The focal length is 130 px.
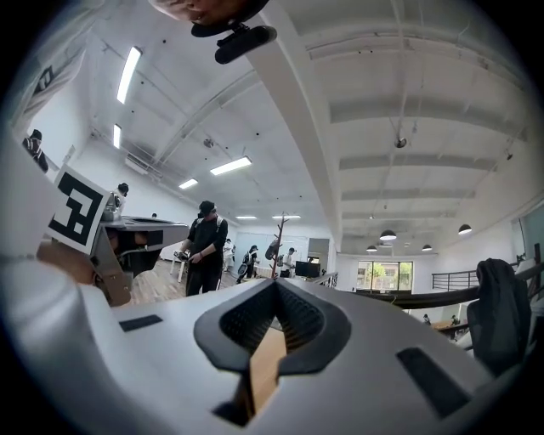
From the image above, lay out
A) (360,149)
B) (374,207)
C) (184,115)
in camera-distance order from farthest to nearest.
(374,207) → (360,149) → (184,115)

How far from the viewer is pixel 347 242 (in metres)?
6.709

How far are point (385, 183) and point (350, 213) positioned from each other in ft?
7.729

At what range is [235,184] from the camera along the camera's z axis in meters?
5.228

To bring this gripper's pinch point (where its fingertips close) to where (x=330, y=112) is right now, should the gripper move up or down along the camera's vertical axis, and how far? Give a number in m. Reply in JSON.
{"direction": "up", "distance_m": 1.985}

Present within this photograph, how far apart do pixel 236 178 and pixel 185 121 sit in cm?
272.9

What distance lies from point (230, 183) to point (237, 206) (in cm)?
230.6

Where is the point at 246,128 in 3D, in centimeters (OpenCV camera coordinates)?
(-63.4, -203.7, 261.3)

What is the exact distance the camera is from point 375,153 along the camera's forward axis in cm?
251.5

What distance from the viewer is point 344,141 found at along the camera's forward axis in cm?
250.8

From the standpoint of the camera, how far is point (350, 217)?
5.412 metres

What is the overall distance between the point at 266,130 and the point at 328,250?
5303mm

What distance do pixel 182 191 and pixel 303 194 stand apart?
18.375ft

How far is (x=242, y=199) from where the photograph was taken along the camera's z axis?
253.27 inches

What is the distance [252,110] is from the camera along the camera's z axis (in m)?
2.138

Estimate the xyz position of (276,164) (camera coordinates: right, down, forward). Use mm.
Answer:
(97, -1567, 3704)

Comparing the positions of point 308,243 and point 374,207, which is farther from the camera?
point 308,243

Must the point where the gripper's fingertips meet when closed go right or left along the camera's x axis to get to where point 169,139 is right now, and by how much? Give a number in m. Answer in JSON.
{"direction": "left", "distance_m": 2.941}

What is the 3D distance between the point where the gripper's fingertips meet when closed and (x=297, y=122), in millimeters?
1133

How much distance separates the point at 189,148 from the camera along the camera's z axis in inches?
131.90

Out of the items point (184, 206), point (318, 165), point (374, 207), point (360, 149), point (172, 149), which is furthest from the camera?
point (184, 206)

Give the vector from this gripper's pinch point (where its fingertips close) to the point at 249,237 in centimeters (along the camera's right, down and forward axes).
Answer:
(-122.9, 103.0, 640.9)

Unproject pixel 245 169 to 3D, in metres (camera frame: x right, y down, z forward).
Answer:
(-0.955, -1.594, 4.160)

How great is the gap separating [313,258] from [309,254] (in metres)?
0.262

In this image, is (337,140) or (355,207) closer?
(337,140)

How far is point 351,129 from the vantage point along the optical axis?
85.21 inches

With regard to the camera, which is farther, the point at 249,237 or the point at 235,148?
the point at 249,237
